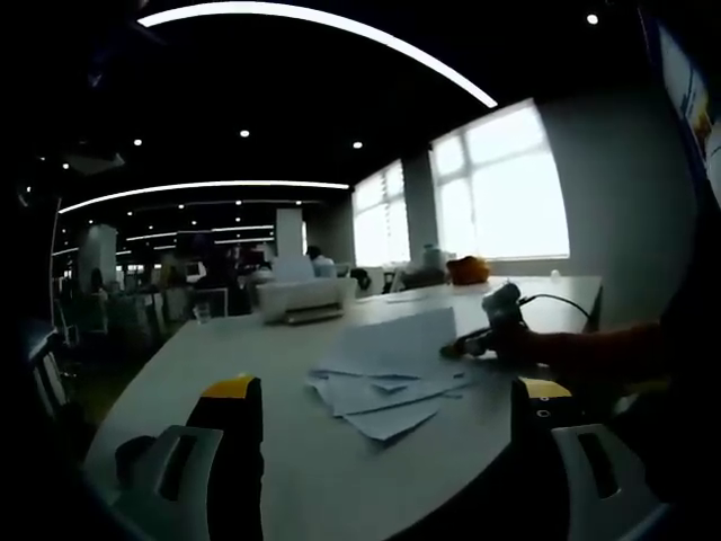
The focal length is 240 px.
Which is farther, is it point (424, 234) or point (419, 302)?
point (424, 234)

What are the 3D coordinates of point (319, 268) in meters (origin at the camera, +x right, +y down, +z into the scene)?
(-0.838, -0.030, 3.053)

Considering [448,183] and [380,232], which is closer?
[448,183]

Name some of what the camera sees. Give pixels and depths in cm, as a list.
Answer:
- white printer (299, 300): 92.2 cm
- white table (213, 349): 51.2 cm

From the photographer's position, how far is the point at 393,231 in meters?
4.144

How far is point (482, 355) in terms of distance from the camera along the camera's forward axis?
43.1cm

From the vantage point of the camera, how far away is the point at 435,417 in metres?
0.261

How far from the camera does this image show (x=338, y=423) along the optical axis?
261 mm

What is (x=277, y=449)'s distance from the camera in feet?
0.647

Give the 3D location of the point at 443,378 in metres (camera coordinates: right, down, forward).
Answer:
(0.102, 0.180, 0.363)

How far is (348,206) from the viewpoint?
5.438 m

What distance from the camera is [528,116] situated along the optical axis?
6.085ft

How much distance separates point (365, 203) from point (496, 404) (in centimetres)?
483.4

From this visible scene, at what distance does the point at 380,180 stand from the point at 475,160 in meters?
2.132

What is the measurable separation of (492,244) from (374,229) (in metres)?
2.570

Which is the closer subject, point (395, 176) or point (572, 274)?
point (572, 274)

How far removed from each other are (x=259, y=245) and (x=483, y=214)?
17.095 ft

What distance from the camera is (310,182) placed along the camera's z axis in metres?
4.262
